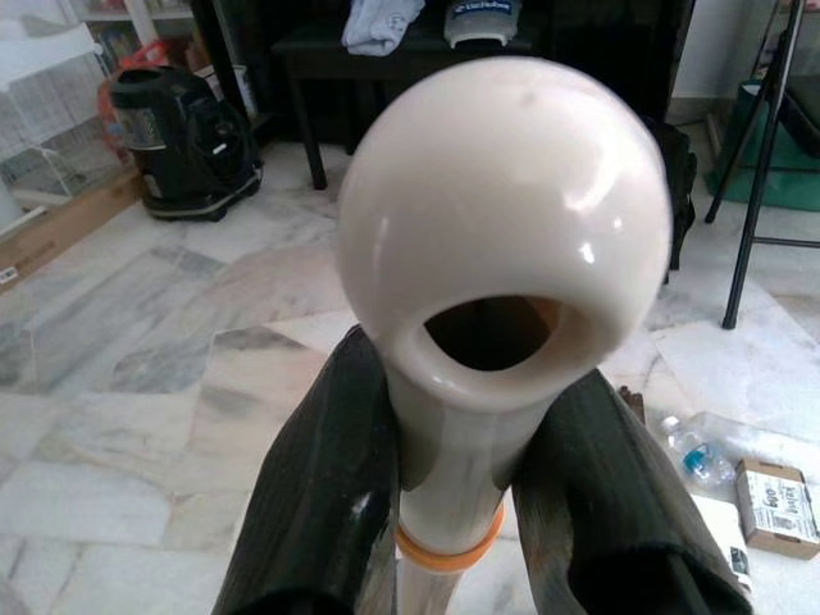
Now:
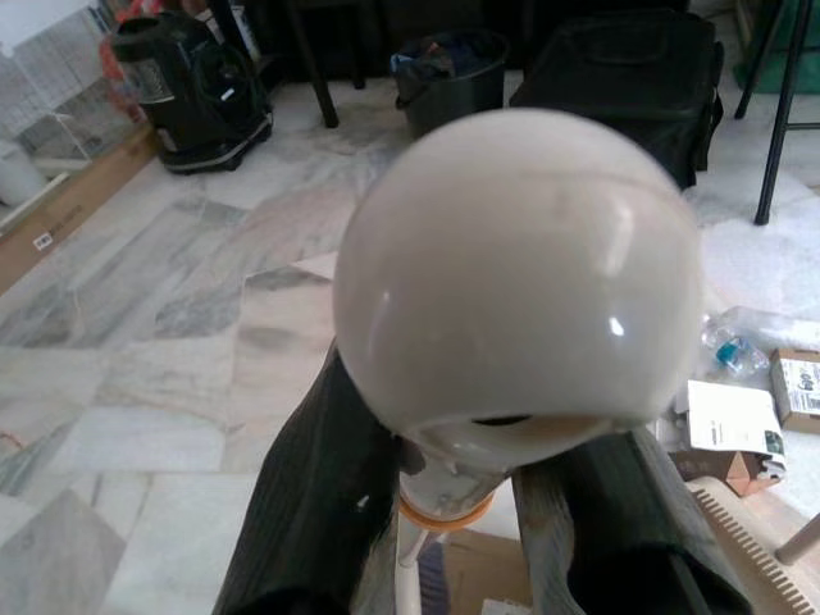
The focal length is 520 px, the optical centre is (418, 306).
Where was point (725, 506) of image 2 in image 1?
out of view
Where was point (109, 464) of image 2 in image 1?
[38, 529]
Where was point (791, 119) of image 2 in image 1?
[758, 229]
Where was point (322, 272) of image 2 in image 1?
[295, 335]
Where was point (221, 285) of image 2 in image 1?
[188, 339]
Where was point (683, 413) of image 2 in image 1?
hidden
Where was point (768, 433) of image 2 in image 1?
[733, 550]
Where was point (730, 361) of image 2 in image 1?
[697, 469]
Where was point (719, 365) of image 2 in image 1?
[686, 472]
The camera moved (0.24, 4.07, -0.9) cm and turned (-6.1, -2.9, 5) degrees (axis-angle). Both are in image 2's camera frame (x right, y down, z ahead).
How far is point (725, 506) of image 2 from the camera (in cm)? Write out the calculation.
In image 1: out of view, so can't triangulate
Estimated depth ≈ 62.3 cm
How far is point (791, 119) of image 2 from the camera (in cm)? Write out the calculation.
In image 1: (758, 229)
Lens distortion: small
Corrected for the turn = (758, 229) rotated by (6.1, 2.9, -5) degrees = (795, 135)
Disparity in y = 135 - 119 = 16 px
Pixels from centre = 135 - 306 = -171 px
Depth = (focal length · move down - pixels from centre · move ahead) / disparity = (520 · 4.07 - (-171) · (-0.9)) / 16 = (2116.4 - 153.9) / 16 = 1962.5 / 16 = 122.7 cm
